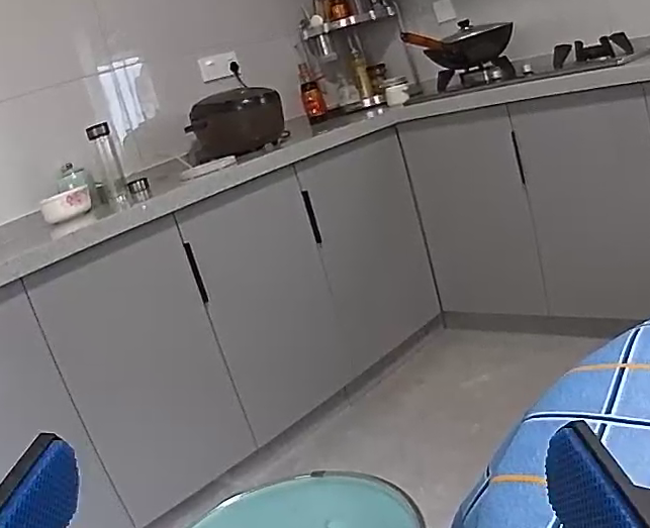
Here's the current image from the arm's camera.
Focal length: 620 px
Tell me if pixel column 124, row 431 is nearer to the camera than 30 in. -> no
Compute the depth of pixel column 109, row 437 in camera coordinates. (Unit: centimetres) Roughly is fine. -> 130 cm
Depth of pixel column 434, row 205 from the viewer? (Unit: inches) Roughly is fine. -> 78 in
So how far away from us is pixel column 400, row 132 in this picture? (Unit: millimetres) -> 1947 mm
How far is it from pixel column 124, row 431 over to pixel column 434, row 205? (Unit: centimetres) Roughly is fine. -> 118 cm
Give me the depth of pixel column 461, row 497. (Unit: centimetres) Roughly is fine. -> 132 cm
